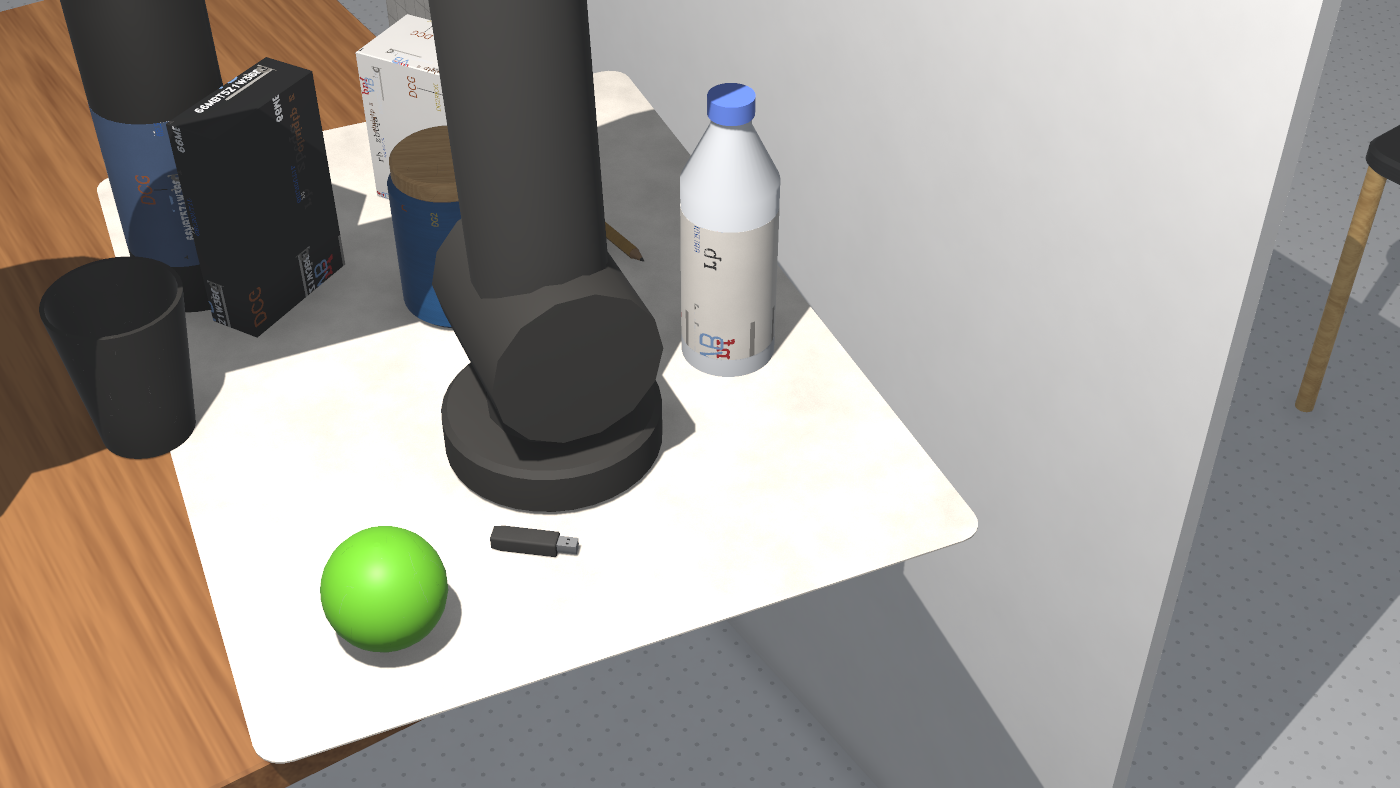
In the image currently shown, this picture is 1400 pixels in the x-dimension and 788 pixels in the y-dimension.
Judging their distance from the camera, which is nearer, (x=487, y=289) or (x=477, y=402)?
(x=487, y=289)

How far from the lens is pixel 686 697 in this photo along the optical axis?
83.06 inches

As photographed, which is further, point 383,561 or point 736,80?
point 736,80

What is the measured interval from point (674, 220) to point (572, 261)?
1.097 feet

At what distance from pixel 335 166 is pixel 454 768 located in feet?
3.106

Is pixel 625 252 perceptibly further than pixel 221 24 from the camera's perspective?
No

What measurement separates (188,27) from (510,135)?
12.11 inches

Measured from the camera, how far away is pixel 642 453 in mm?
1036

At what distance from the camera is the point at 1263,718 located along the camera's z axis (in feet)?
6.839

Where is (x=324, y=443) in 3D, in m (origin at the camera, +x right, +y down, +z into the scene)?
(-0.244, 0.032, 1.078)

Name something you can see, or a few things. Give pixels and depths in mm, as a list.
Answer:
- bottle [729,241]: 1056 mm
- plug [532,541]: 995 mm

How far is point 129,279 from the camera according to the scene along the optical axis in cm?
105.7

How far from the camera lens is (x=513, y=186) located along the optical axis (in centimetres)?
90.2

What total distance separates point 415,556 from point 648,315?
19.4 cm

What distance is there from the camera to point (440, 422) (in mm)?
1094

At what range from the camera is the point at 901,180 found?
149.8 centimetres

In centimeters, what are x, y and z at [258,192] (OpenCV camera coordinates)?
(-29.6, -13.5, 111.1)

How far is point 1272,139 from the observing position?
1117mm
